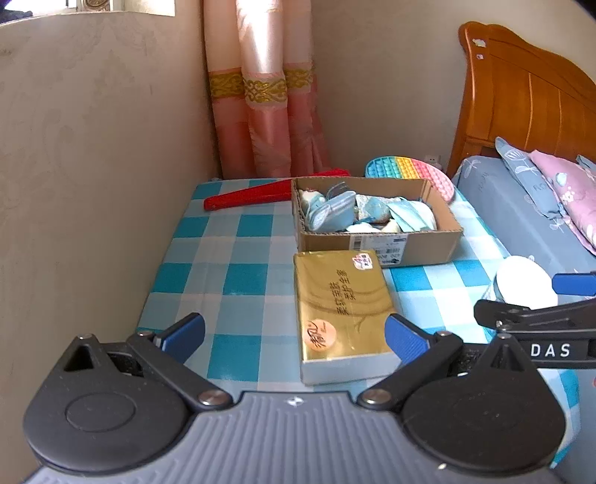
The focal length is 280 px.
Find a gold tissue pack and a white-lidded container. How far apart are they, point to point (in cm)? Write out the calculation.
Gold tissue pack: pixel (341, 309), depth ≈ 25.4 cm
White-lidded container: pixel (521, 282), depth ≈ 25.1 cm
Offset in the image plane ≈ 23.2 cm
Depth offset = 25.4 - 25.1 = 0.3 cm
Straight-line distance = √(offset in the image plane² + depth offset²) = √(23.2² + 0.3²) = 23.2 cm
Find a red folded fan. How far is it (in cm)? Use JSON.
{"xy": [260, 195], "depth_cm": 49.0}
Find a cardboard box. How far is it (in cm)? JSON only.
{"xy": [377, 246], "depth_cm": 33.8}
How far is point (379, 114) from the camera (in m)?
1.076
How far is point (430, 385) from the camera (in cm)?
6.0
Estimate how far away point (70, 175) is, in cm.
18.8
